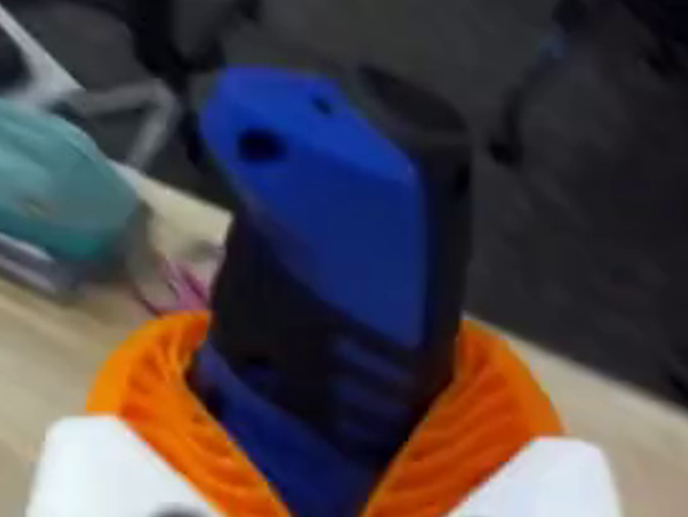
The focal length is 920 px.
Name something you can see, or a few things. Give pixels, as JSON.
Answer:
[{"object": "blue screwdriver", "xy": [331, 286]}]

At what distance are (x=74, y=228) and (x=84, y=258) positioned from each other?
5.3 centimetres

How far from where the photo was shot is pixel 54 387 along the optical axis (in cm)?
68.8

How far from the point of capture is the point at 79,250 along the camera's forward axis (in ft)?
2.395

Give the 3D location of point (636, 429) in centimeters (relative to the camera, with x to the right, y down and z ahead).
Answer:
(20.9, 12.3, 66.7)

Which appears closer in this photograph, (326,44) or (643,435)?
(643,435)

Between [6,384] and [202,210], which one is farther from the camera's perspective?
[202,210]

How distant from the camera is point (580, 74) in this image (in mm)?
2490

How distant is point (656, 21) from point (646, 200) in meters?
0.515

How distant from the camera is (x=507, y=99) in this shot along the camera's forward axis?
2.403 metres

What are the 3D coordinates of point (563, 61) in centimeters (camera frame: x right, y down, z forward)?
(58.2, -52.3, 252.0)

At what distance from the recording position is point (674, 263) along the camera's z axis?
2019 millimetres

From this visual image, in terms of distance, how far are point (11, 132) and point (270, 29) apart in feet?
6.635

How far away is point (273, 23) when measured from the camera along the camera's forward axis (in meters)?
2.662

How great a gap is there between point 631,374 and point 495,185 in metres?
0.584

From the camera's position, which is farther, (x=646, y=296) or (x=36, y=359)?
(x=646, y=296)

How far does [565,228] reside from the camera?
6.882 feet

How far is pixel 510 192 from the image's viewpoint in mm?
2178
